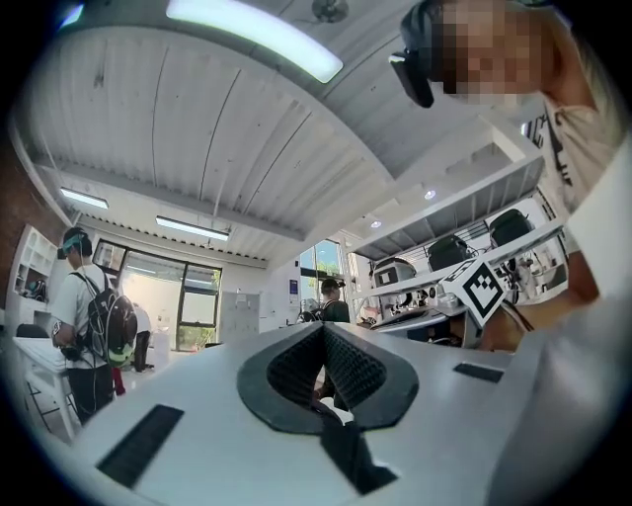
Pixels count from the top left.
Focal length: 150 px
Question: The point at (301,275) is how far from the camera? Tell me briefly.
Answer: About 17.5 feet from the camera.

Question: Camera distance of the point at (394,166)? Answer in a sentence.
Answer: The depth is 5.4 feet.

Question: Is it the point at (250,328) or the point at (391,229) that's farther from the camera? Answer in a sentence.
Answer: It's the point at (250,328).

Question: what is distance of the point at (300,178) to the camera
Tell me briefly.
Answer: Roughly 6.0 feet.

Question: What's the camera depth reading for the point at (275,275)? Tell me briefly.
Answer: Somewhere near 14.9 feet.

Question: does the camera sit more than 6 feet from the point at (224,277)
Answer: yes

Question: how far is the point at (300,178) from the point at (301,275) in real life
Tell me briefly.
Answer: Close to 13.0 feet.

Question: How far off is the point at (275,275) from the point at (250,328)? Tell me briefly.
Answer: Best guess: 5.9 feet.

